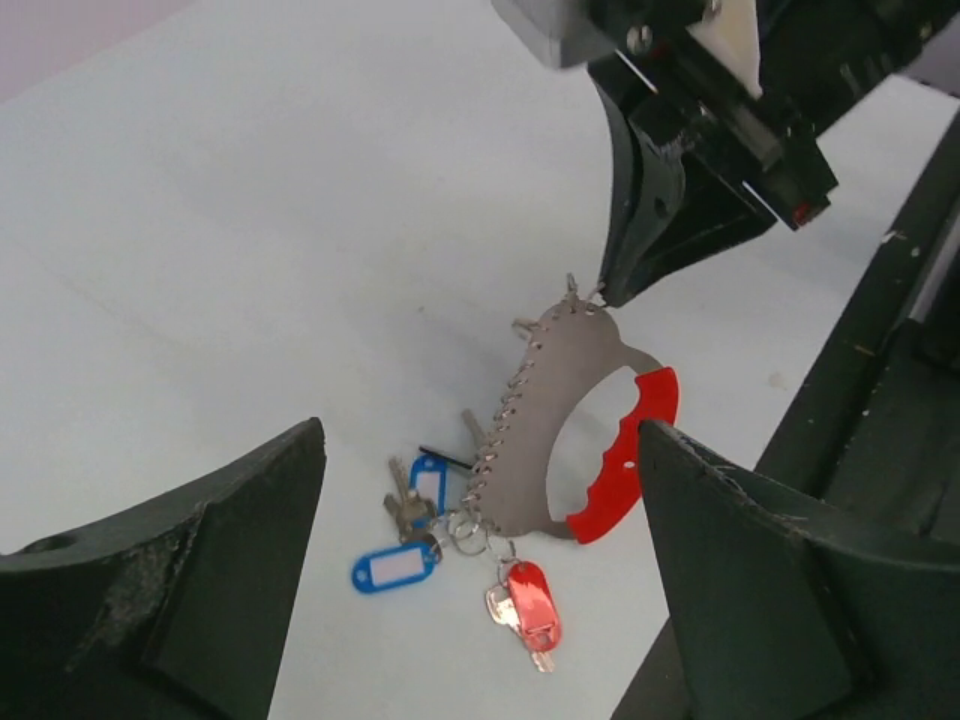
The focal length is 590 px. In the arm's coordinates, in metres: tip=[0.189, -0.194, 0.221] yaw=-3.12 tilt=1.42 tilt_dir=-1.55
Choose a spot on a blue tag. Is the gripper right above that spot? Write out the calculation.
Blue tag: pixel (401, 566)
Where the gripper would land: (476, 588)
Gap right in the image ≈ -0.043 m
Gap up in the image ≈ 0.012 m
Image right, in the arm's axes = (cos(yaw), sin(yaw)) = (cos(-3.12), sin(-3.12)) = (-1.000, -0.022)
Image up, in the arm's axes = (-sin(yaw), cos(yaw)) = (0.022, -1.000)
Move = gap right * image right + gap up * image up = -0.043 * (-1.000, -0.022) + 0.012 * (0.022, -1.000) = (0.043, -0.011) m
Target = tip + move = (0.189, -0.194) + (0.043, -0.011) = (0.232, -0.205) m
Distance to move = sqrt(0.043^2 + (-0.011)^2) = 0.044 m
Lined up (within 0.02 m)? 0.044 >= 0.02, so no
